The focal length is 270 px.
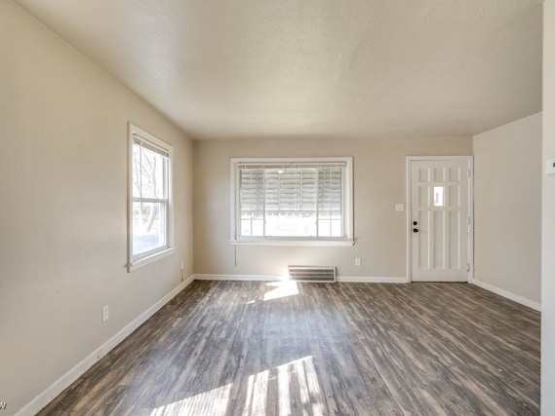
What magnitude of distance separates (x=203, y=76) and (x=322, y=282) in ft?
11.5

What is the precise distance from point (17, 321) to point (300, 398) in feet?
5.81

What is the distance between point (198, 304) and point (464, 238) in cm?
421

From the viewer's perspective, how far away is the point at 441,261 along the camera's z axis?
14.7ft

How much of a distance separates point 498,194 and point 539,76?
6.63 ft

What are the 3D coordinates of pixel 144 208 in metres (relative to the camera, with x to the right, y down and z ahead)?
(-1.56, 0.01, 3.05)

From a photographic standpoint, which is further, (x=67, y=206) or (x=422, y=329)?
(x=422, y=329)

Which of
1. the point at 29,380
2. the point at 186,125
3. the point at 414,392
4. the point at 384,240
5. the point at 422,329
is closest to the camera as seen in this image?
the point at 29,380

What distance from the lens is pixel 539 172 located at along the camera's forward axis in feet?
11.1

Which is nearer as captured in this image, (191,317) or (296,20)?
(296,20)

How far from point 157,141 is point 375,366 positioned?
320 cm

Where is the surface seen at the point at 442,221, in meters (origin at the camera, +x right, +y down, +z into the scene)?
(2.64, 0.22, 4.46)

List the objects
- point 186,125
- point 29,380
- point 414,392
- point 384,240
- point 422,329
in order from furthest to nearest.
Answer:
1. point 384,240
2. point 186,125
3. point 422,329
4. point 414,392
5. point 29,380

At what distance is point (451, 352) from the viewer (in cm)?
241

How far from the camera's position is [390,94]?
9.02 feet

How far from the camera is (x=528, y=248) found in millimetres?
3506

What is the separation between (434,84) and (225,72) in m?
1.89

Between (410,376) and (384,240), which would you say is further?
(384,240)

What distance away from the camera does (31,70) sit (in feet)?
5.07

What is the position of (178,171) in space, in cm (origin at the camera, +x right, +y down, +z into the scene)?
(-148, -54, 392)

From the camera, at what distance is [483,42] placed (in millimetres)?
1895

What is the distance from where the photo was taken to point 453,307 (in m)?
3.47

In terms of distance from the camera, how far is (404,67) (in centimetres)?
220
